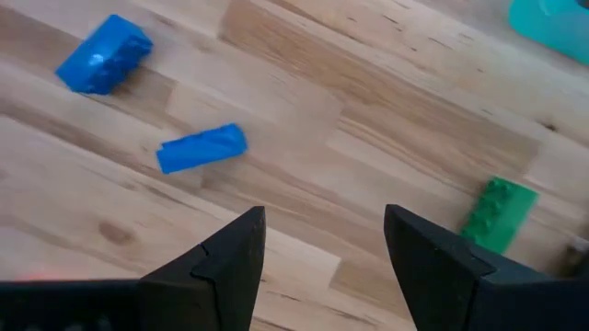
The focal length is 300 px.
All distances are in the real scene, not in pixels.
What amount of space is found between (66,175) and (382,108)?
28.5cm

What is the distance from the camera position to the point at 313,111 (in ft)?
0.82

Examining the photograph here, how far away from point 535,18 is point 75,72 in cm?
35.3

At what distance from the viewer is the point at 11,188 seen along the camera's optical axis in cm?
26.8

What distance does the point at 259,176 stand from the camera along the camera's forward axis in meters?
0.26

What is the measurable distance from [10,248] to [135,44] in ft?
0.76

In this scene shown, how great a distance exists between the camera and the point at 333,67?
24.5 cm

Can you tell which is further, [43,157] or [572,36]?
[43,157]

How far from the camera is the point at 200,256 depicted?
0.07 meters

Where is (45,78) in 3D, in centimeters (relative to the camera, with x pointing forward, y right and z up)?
(25.1, -21.7, 7.4)

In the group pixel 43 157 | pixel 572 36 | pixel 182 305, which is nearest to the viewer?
pixel 182 305

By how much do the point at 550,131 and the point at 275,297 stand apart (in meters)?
0.28

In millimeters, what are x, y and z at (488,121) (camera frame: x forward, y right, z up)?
(250, 159, 37)

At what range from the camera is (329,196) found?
0.26 meters

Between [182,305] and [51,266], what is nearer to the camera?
[182,305]

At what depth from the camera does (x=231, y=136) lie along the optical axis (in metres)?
0.23

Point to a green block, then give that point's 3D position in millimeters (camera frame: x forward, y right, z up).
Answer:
(498, 214), at (231, 155, -38)

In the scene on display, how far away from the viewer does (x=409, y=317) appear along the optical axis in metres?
0.28
